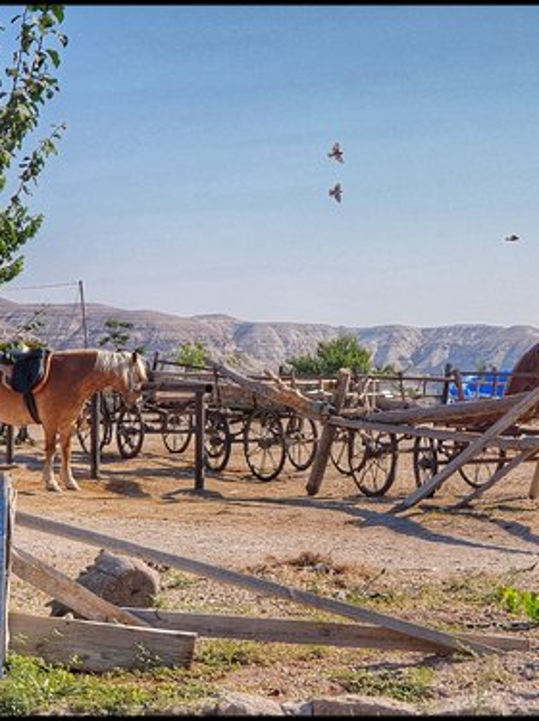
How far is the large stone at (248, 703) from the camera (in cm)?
558.6
